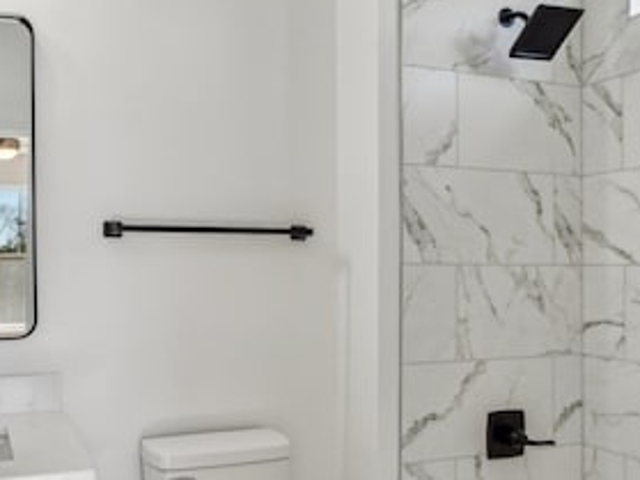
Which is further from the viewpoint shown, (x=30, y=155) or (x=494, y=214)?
(x=494, y=214)

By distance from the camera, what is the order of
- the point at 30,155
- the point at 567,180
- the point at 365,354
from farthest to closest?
the point at 567,180, the point at 365,354, the point at 30,155

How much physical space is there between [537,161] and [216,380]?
124cm

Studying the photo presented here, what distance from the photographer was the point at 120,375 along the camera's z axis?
5.74 ft

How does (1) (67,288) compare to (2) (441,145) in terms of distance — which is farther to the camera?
(2) (441,145)

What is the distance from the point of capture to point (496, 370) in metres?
2.16

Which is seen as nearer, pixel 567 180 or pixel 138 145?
pixel 138 145

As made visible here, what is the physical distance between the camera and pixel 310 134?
2109 millimetres

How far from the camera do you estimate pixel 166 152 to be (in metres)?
1.86

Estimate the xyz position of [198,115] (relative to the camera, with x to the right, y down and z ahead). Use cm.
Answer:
(-38, -37, 192)

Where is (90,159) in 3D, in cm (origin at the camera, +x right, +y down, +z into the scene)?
(-66, -23, 174)

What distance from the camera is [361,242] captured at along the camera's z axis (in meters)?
2.02

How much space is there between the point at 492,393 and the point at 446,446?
23cm

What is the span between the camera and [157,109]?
1856mm

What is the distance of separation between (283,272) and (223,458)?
61cm

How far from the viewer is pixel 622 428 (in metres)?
2.23

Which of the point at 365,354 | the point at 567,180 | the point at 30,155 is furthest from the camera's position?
the point at 567,180

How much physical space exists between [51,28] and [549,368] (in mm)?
1864

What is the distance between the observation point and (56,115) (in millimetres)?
1698

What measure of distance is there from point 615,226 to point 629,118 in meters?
0.33

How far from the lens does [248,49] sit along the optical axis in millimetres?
2020

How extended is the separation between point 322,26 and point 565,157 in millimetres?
896

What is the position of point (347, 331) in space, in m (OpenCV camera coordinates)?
(0.07, 0.29, 2.07)
